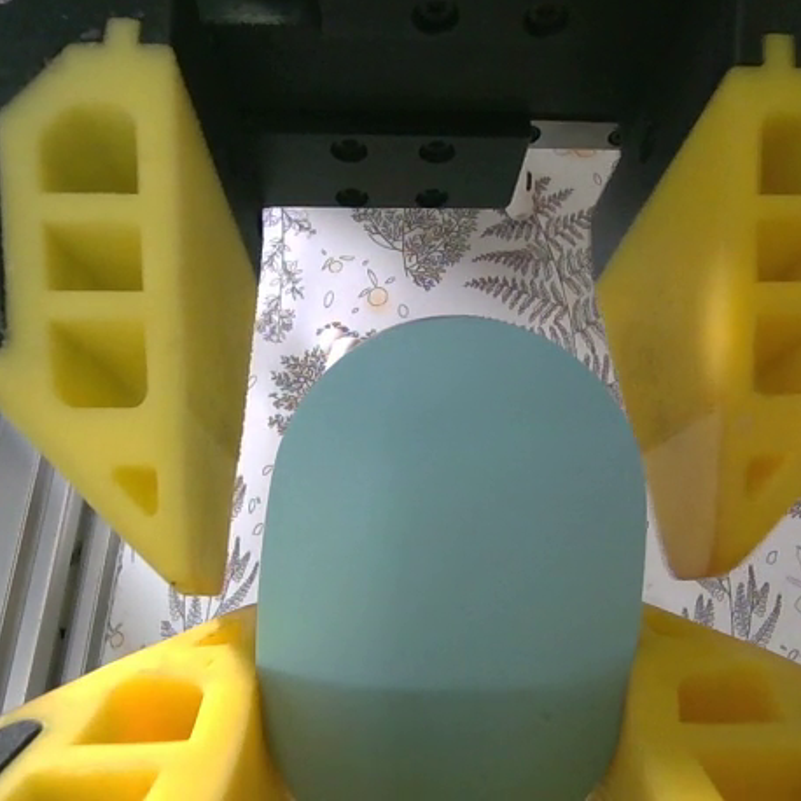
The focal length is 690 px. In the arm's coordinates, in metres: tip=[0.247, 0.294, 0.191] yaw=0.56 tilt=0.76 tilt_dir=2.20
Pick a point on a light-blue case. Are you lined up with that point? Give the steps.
Light-blue case: pixel (450, 541)
Going straight down, the gripper lands at: (436, 640)
Offset right in the picture ≈ 0.003 m
Offset up in the picture ≈ 0.011 m
Picture right, in the arm's axes = (cos(yaw), sin(yaw)) = (cos(0.56), sin(0.56)) = (0.847, 0.531)
Picture up, in the arm's axes = (-sin(yaw), cos(yaw)) = (-0.531, 0.847)
Move = offset right × picture right + offset up × picture up = 0.003 × (0.847, 0.531) + 0.011 × (-0.531, 0.847) = (-0.003, 0.011) m
Goal = tip + move = (0.247, 0.294) + (-0.003, 0.011) = (0.244, 0.305) m
Distance to move = √((-0.003)² + 0.011²) = 0.011 m
Lined up (within 0.02 m)? 0.011 < 0.02, so yes
